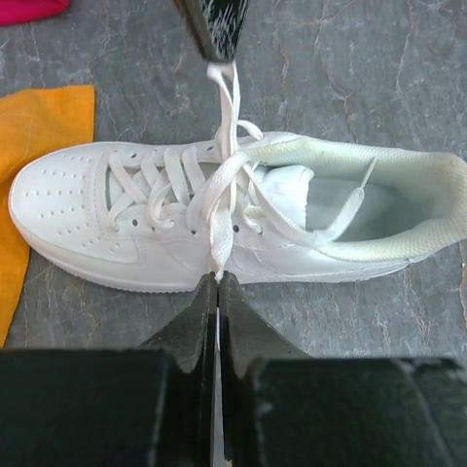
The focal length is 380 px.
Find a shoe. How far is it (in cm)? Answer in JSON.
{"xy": [270, 206], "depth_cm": 17.9}
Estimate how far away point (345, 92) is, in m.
0.307
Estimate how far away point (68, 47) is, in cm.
31.5
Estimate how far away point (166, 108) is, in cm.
30.7
